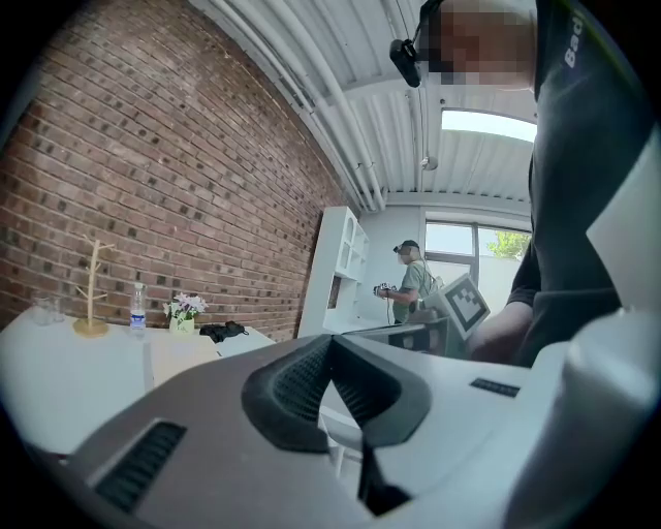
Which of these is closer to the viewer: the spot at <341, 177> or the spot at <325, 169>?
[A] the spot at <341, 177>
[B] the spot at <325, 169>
B
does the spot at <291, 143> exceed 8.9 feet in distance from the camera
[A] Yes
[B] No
B
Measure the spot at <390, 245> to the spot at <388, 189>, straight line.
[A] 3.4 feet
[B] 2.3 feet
A
